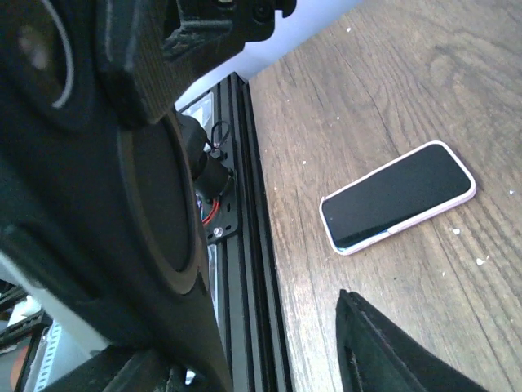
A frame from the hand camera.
**I need the length of the phone. Roughly is fine.**
15 centimetres

**The phone is how far from the camera? Roughly is fine.**
32 centimetres

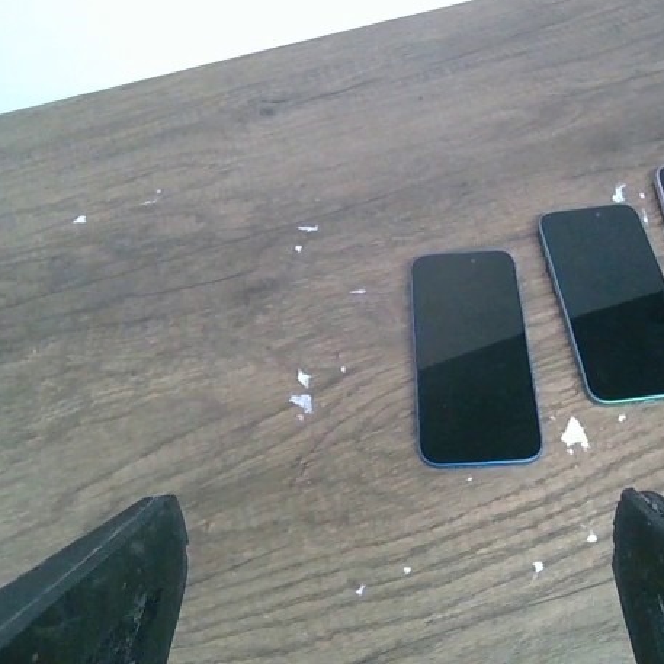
**The black phone @ <474, 381> is how far from the camera? Roughly is fine.**
35 centimetres

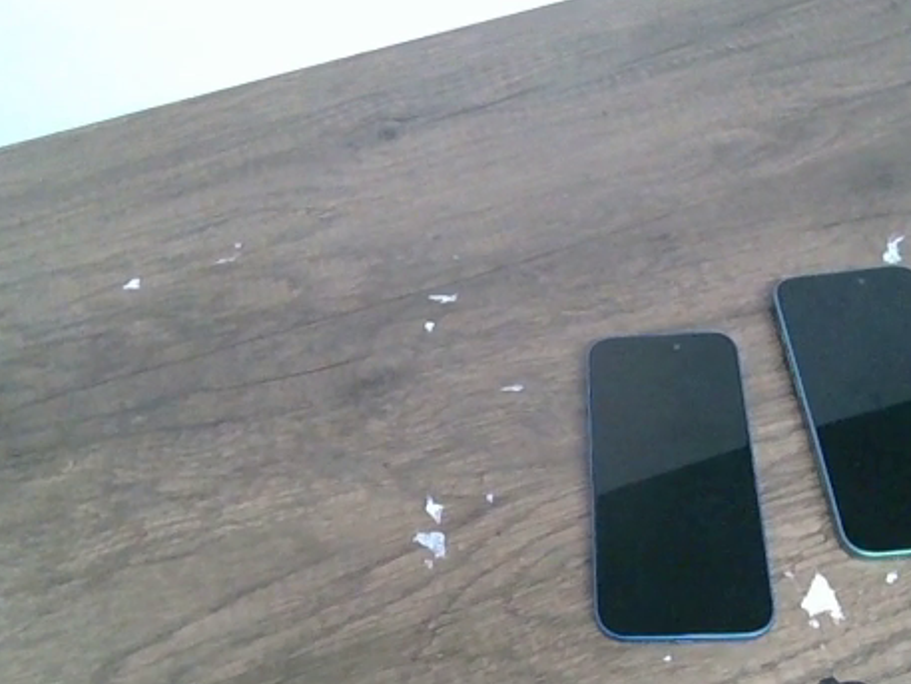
**The black phone @ <678, 525> is how far from the camera? Roughly is fine.**
33 centimetres

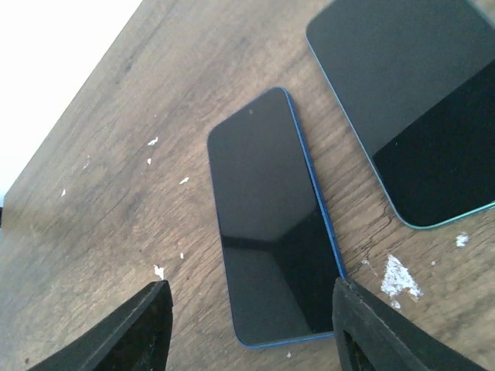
**The black phone @ <282, 259> is how far from the camera? Roughly is fine.**
16 centimetres

